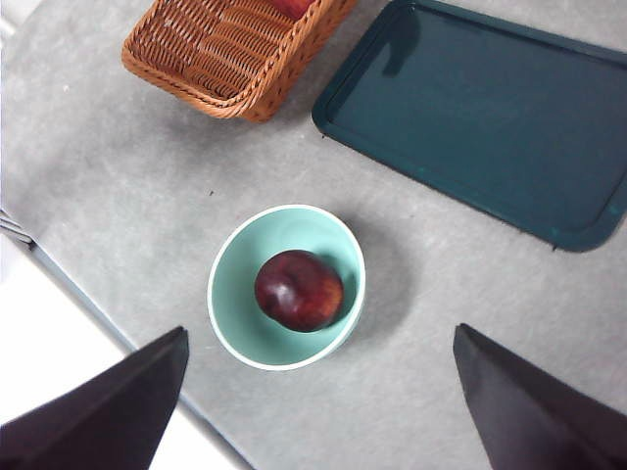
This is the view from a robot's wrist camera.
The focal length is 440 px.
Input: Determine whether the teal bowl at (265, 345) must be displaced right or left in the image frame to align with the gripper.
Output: right
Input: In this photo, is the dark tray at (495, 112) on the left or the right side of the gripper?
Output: right
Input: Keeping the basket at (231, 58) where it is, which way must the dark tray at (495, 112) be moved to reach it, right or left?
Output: left
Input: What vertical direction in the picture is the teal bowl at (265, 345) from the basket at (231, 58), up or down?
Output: down
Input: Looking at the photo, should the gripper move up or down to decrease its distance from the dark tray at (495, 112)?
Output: up
